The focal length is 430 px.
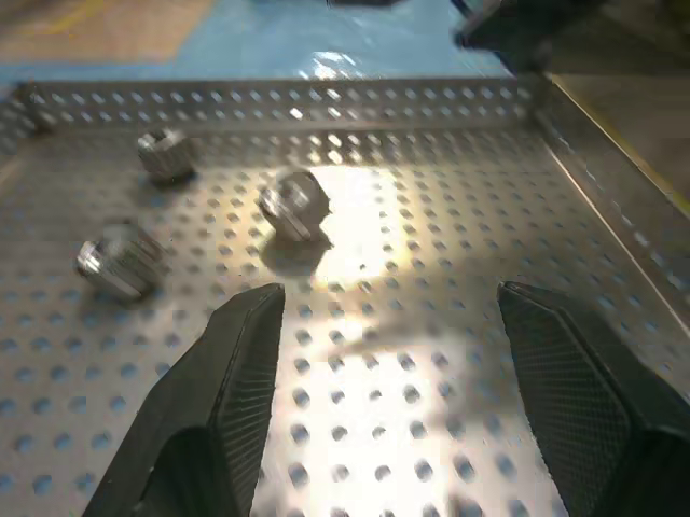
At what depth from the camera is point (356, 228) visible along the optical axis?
257 mm

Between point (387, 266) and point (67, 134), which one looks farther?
point (67, 134)

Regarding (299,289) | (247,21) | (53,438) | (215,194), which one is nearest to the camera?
(53,438)

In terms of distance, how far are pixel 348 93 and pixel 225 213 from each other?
0.130 m

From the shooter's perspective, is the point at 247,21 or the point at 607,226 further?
the point at 247,21

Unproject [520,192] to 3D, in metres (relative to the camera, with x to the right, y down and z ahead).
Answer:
(0.117, -0.048, 0.284)

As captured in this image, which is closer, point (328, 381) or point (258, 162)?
point (328, 381)

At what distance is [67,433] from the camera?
0.169 metres

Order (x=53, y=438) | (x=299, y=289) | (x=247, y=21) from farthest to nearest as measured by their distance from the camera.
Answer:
(x=247, y=21)
(x=299, y=289)
(x=53, y=438)

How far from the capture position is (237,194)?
0.281 metres

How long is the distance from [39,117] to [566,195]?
385 millimetres

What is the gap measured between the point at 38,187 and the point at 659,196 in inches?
14.98

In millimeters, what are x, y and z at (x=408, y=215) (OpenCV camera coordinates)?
(39, -29, 266)

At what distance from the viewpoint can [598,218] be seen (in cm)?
26.4

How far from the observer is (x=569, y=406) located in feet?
0.234

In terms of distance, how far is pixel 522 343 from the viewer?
8.9 centimetres

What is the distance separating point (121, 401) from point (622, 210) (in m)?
0.281

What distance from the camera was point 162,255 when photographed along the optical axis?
0.739 ft

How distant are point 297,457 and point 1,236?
23.1 centimetres

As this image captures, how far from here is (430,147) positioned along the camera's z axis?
324mm

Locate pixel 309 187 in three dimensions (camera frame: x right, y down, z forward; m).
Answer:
(-0.020, -0.042, 0.237)

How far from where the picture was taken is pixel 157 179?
0.287 metres
